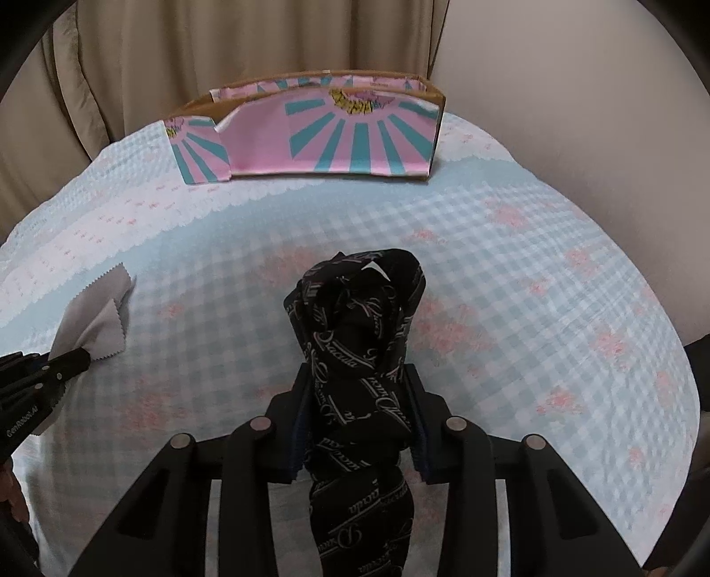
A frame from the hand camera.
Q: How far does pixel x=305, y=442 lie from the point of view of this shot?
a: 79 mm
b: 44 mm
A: a
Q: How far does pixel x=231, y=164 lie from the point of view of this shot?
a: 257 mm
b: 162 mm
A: a
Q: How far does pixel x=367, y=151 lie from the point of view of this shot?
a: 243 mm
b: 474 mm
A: a
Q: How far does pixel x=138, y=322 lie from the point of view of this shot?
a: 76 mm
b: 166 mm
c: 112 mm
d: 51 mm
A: b
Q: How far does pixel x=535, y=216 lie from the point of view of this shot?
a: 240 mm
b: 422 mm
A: a
